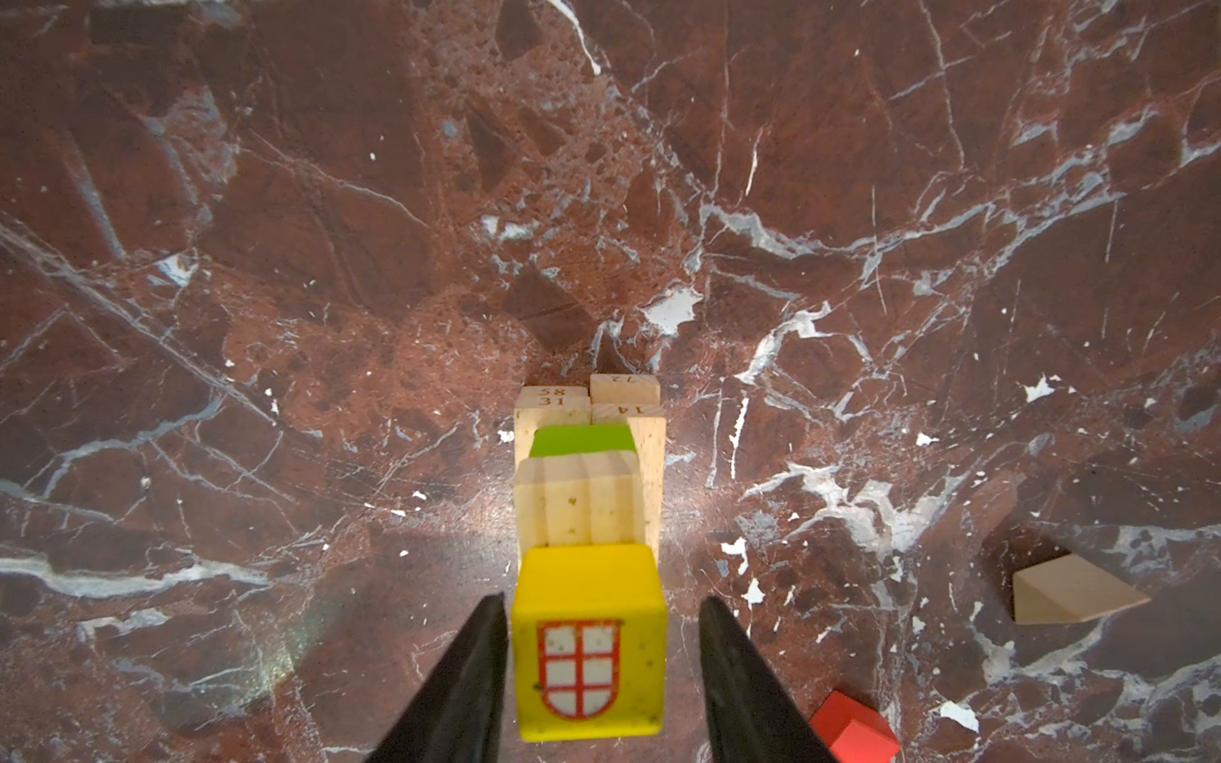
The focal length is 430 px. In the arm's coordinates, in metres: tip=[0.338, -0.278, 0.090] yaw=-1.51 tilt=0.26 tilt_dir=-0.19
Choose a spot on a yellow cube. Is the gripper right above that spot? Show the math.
Yellow cube: pixel (589, 638)
Spot straight below the gripper: (603, 627)
Gap right in the picture ≈ -0.003 m
Gap up in the picture ≈ 0.009 m, ignoring height (the point only appears below the landing spot because of the viewpoint)
Picture right, in the arm's axes = (cos(yaw), sin(yaw)) = (cos(-1.51), sin(-1.51)) = (0.061, -0.998)
Picture up, in the arm's axes = (-sin(yaw), cos(yaw)) = (0.998, 0.061)
Move = gap right × picture right + gap up × picture up = -0.003 × (0.061, -0.998) + 0.009 × (0.998, 0.061) = (0.009, 0.004) m
Goal = tip + move = (0.338, -0.278) + (0.009, 0.004) = (0.347, -0.274) m
Distance to move = √(0.009² + 0.004²) = 0.010 m
Lined up (within 0.02 m)? 0.010 < 0.02, so yes
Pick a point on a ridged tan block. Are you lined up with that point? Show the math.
Ridged tan block: pixel (577, 506)
Spot straight below the gripper: (603, 627)
Gap right in the picture ≈ -0.005 m
Gap up in the picture ≈ 0.023 m
Picture right, in the arm's axes = (cos(yaw), sin(yaw)) = (cos(-1.51), sin(-1.51)) = (0.061, -0.998)
Picture up, in the arm's axes = (-sin(yaw), cos(yaw)) = (0.998, 0.061)
Move = gap right × picture right + gap up × picture up = -0.005 × (0.061, -0.998) + 0.023 × (0.998, 0.061) = (0.023, 0.006) m
Goal = tip + move = (0.338, -0.278) + (0.023, 0.006) = (0.361, -0.272) m
Distance to move = √(0.023² + 0.006²) = 0.024 m
Lined up (within 0.02 m)? 0.024 ≥ 0.02, so no
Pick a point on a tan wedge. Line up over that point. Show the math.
Tan wedge: pixel (1073, 592)
Spot straight below the gripper: (603, 627)
Gap right in the picture ≈ 0.204 m
Gap up in the picture ≈ -0.051 m, ignoring height (the point only appears above the landing spot because of the viewpoint)
Picture right, in the arm's axes = (cos(yaw), sin(yaw)) = (cos(-1.51), sin(-1.51)) = (0.061, -0.998)
Picture up, in the arm's axes = (-sin(yaw), cos(yaw)) = (0.998, 0.061)
Move = gap right × picture right + gap up × picture up = 0.204 × (0.061, -0.998) + (-0.051) × (0.998, 0.061) = (-0.038, -0.207) m
Goal = tip + move = (0.338, -0.278) + (-0.038, -0.207) = (0.300, -0.485) m
Distance to move = √((-0.038)² + (-0.207)²) = 0.210 m
Lined up to begin with (within 0.02 m)? 0.210 ≥ 0.02, so no
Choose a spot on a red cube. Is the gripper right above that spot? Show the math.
Red cube: pixel (856, 727)
Spot straight below the gripper: (603, 627)
Gap right in the picture ≈ 0.120 m
Gap up in the picture ≈ -0.116 m
Picture right, in the arm's axes = (cos(yaw), sin(yaw)) = (cos(-1.51), sin(-1.51)) = (0.061, -0.998)
Picture up, in the arm's axes = (-sin(yaw), cos(yaw)) = (0.998, 0.061)
Move = gap right × picture right + gap up × picture up = 0.120 × (0.061, -0.998) + (-0.116) × (0.998, 0.061) = (-0.108, -0.127) m
Goal = tip + move = (0.338, -0.278) + (-0.108, -0.127) = (0.230, -0.405) m
Distance to move = √((-0.108)² + (-0.127)²) = 0.167 m
Lined up (within 0.02 m)? 0.167 ≥ 0.02, so no
